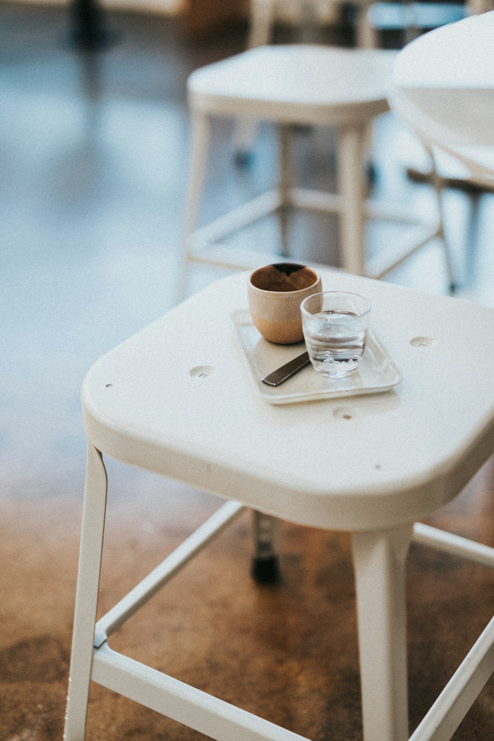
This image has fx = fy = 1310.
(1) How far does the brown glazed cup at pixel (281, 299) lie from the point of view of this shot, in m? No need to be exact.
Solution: about 1.26 meters
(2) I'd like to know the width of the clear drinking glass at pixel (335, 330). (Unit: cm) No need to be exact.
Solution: about 6 centimeters
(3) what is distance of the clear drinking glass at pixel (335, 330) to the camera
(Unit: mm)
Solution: about 1217 millimeters
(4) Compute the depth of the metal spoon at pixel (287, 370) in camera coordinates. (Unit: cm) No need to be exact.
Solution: about 122 centimeters
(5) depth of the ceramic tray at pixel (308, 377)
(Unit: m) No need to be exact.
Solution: about 1.22 meters
